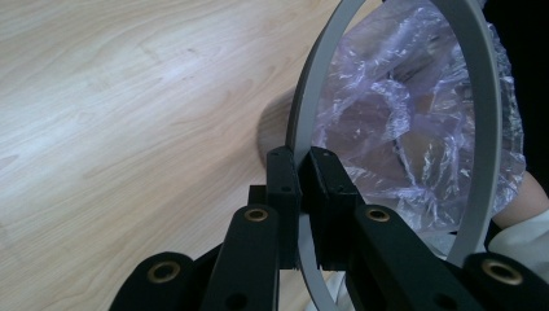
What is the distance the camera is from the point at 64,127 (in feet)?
1.029

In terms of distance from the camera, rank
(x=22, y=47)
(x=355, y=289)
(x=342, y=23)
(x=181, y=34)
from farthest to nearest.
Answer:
(x=181, y=34), (x=22, y=47), (x=342, y=23), (x=355, y=289)

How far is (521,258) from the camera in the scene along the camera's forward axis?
49.4 cm

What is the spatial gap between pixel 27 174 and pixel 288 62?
377 millimetres

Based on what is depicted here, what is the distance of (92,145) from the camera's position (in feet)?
1.070

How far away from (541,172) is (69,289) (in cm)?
75.2

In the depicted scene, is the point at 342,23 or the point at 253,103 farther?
the point at 253,103

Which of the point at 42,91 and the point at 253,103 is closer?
the point at 42,91

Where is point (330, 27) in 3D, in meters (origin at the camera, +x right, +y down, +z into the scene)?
(0.022, -0.048, 0.106)

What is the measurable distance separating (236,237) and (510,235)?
0.632 m

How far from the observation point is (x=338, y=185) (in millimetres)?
82

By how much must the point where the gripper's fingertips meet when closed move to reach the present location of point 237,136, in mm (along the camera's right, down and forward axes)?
(-63, -34, 303)

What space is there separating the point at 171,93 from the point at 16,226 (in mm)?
220

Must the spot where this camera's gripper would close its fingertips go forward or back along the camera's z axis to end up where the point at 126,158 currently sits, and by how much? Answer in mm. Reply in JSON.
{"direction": "forward", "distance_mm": 230}

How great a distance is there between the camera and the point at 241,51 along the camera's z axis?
0.428 meters

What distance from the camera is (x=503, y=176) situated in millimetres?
278

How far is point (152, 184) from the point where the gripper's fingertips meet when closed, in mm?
294

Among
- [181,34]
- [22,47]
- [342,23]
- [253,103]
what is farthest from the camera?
[253,103]

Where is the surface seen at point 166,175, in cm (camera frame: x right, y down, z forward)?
(-13.9, 2.7, 36.4)

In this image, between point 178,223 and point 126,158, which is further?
point 178,223

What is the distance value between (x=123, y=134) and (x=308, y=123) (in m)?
0.305

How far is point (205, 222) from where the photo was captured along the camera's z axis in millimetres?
384

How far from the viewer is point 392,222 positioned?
70 millimetres

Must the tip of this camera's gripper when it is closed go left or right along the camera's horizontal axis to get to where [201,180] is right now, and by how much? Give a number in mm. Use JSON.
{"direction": "left", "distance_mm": 109}

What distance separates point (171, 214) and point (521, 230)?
1.942 feet

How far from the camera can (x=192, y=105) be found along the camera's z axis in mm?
386

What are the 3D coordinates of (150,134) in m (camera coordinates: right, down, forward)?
(-0.156, -0.027, 0.358)
